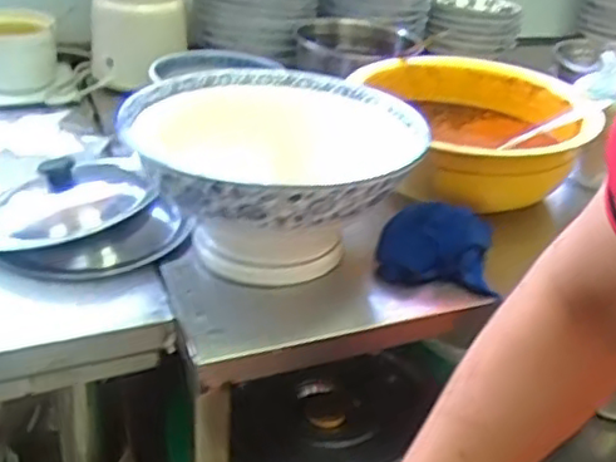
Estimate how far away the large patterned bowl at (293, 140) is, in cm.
74.0
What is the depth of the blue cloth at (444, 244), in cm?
76.0
